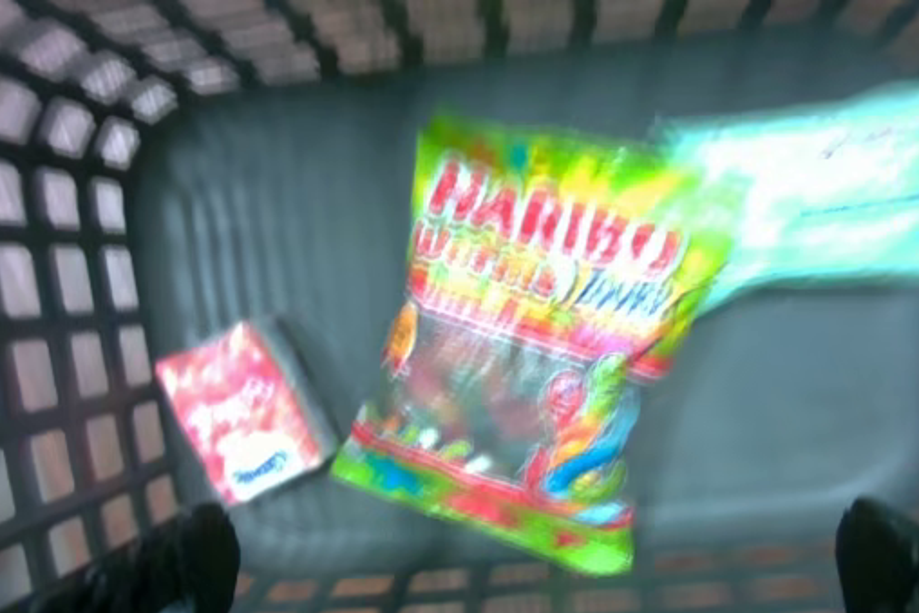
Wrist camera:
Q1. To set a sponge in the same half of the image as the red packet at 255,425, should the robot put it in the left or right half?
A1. left

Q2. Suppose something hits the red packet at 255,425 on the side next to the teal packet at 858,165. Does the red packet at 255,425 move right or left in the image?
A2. left

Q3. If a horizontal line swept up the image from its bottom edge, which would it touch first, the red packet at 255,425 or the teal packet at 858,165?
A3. the red packet

